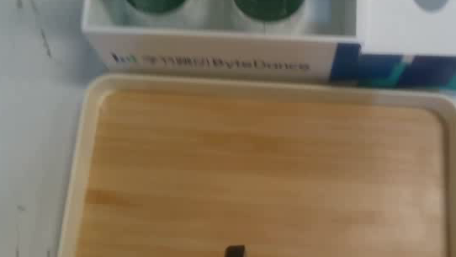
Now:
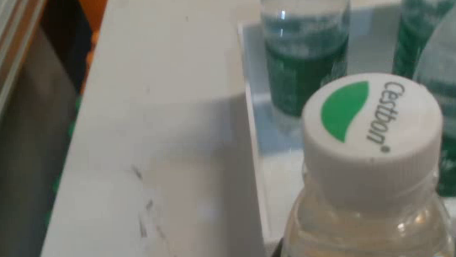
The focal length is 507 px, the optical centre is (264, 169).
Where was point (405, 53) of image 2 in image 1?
out of view
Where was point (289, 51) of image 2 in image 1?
out of view
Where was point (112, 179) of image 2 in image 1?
out of view
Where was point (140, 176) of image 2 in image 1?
out of view
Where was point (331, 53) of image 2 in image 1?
out of view
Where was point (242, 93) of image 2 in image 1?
out of view
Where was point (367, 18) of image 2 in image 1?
out of view
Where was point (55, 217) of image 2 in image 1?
out of view
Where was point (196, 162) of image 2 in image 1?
out of view
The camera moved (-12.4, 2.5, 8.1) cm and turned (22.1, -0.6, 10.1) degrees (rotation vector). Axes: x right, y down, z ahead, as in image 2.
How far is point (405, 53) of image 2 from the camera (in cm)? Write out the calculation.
In image 1: out of view, so can't triangulate
Depth: about 36.9 cm
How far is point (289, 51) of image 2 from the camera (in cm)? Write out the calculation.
In image 1: out of view, so can't triangulate
Depth: about 34.0 cm
